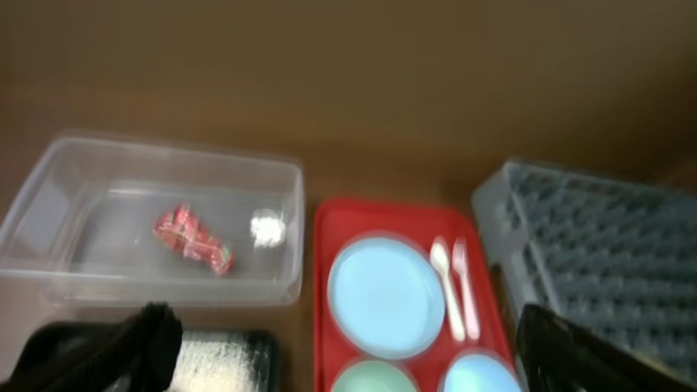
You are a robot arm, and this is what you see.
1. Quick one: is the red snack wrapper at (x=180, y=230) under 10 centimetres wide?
Yes.
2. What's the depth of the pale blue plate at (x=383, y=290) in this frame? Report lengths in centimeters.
54.8 centimetres.
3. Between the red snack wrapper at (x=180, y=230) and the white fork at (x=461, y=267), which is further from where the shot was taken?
The white fork.
